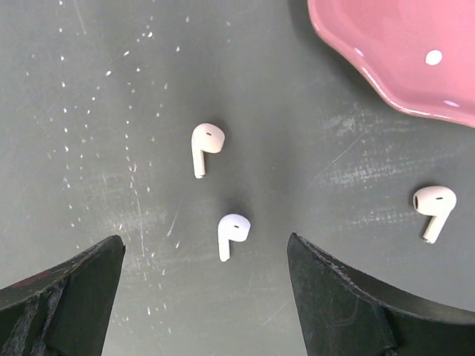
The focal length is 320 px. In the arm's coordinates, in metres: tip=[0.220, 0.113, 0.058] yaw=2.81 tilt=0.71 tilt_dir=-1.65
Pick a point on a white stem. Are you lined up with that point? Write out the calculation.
White stem: at (437, 221)
Going straight down, the gripper lands at: (220, 221)
Error right in the picture: about 0.116 m
Error up in the picture: about 0.005 m
Picture right, in the arm's axes = (cos(yaw), sin(yaw)) = (cos(2.81), sin(2.81)) = (-0.946, 0.326)
Picture up, in the arm's axes = (-sin(yaw), cos(yaw)) = (-0.326, -0.946)
Move = error right * picture right + error up * picture up = 0.116 * (-0.946, 0.326) + 0.005 * (-0.326, -0.946) = (-0.111, 0.033) m
Goal = tip + move = (0.220, 0.113) + (-0.111, 0.033) = (0.109, 0.146) m
Length of the move = sqrt((-0.111)^2 + 0.033^2) = 0.116 m
Lined up (within 0.02 m)? 0.116 >= 0.02, so no
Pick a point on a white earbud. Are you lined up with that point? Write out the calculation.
White earbud: at (436, 200)
Going straight down, the gripper lands at: (220, 221)
Error right in the picture: about 0.111 m
Error up in the picture: about 0.017 m
Picture right, in the arm's axes = (cos(yaw), sin(yaw)) = (cos(2.81), sin(2.81)) = (-0.946, 0.326)
Picture up, in the arm's axes = (-sin(yaw), cos(yaw)) = (-0.326, -0.946)
Move = error right * picture right + error up * picture up = 0.111 * (-0.946, 0.326) + 0.017 * (-0.326, -0.946) = (-0.111, 0.020) m
Goal = tip + move = (0.220, 0.113) + (-0.111, 0.020) = (0.109, 0.133) m
Length of the move = sqrt((-0.111)^2 + 0.020^2) = 0.113 m
Lined up (within 0.02 m)? 0.113 >= 0.02, so no
